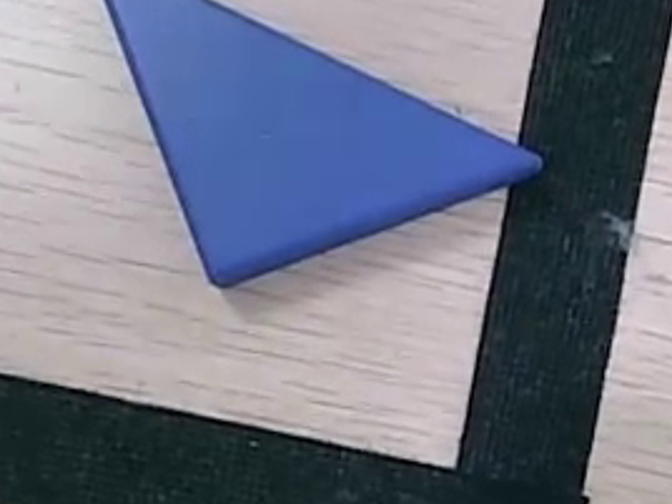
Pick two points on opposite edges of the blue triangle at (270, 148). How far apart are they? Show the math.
True size: about 3.4 cm
Opposite edges: (209, 279), (318, 50)
Size in pixels = sqrt((318 - 209)^2 + (279 - 50)^2) = 254 px
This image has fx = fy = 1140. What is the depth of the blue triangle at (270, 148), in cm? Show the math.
Distance from the camera = focal length * true size / size in pixels = 1140 * 3.4 / 254 = 15.3 cm
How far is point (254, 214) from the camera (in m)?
0.15
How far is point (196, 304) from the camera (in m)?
0.16
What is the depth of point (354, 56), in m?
0.16
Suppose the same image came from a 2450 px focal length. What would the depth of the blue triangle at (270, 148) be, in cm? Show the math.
Distance from the camera = focal length * true size / size in pixels = 2450 * 3.4 / 254 = 32.8 cm
